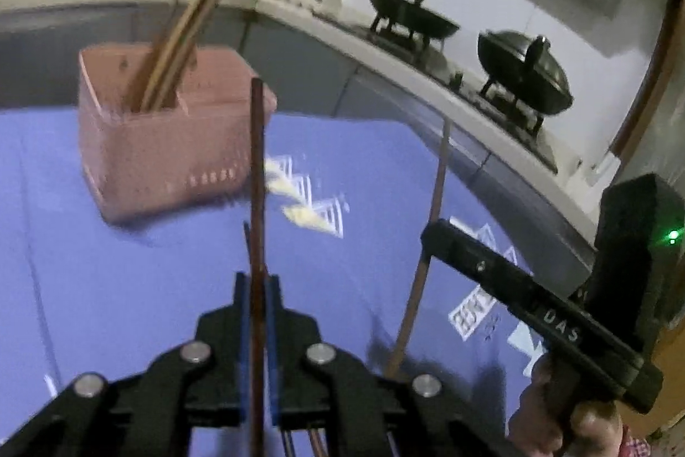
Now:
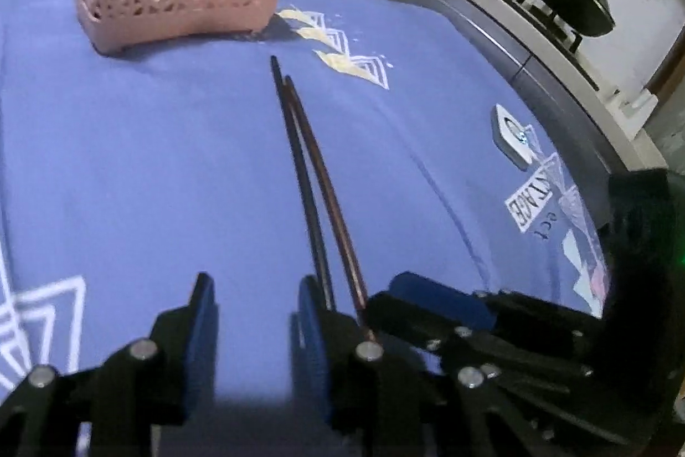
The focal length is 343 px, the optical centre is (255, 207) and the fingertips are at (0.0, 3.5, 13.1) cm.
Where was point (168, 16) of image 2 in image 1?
[161, 195]
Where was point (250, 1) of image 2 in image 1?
[226, 174]
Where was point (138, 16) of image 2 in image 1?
[138, 197]
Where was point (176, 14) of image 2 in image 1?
[167, 193]
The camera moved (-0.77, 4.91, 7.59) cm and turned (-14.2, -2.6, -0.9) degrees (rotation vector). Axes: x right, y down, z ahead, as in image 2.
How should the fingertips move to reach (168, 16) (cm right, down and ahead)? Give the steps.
Match in image 1: (161, 195)
Lens distortion: too large to triangulate
Depth ≈ 20.6 cm
Right of the camera ≈ -6.1 cm
Down from the camera ≈ -13.2 cm
Offset = (right, down, depth) - fingertips = (-6.1, -13.2, 20.6) - (0.0, 3.5, 13.1) = (-6.1, -16.7, 7.5) cm
Is that point where the fingertips would close? no
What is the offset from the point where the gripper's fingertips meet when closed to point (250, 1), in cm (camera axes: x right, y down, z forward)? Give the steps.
Match in image 1: (226, 174)
Lens distortion: too large to triangulate
Depth ≈ 23.4 cm
Right of the camera ≈ -0.4 cm
Down from the camera ≈ -16.2 cm
Offset = (right, down, depth) - fingertips = (-0.4, -16.2, 23.4) - (0.0, 3.5, 13.1) = (-0.4, -19.7, 10.3) cm
Is that point where the fingertips would close? no
